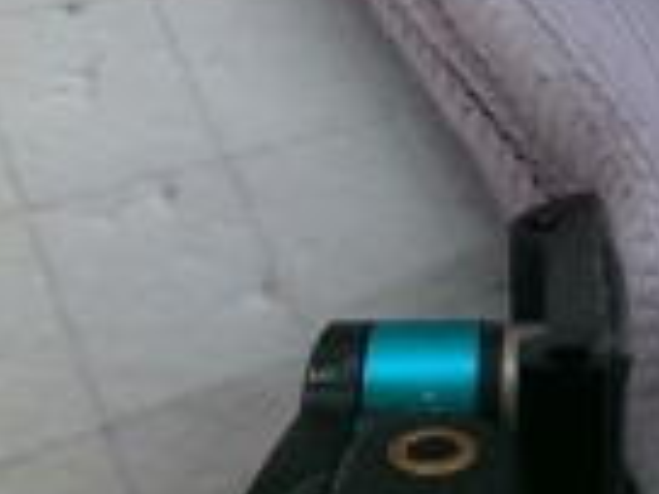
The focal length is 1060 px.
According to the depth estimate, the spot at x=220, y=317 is 10.7 cm from the camera.
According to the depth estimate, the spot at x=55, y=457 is 9.8 cm from the camera.
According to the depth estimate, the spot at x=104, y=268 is 10.8 cm from the camera.
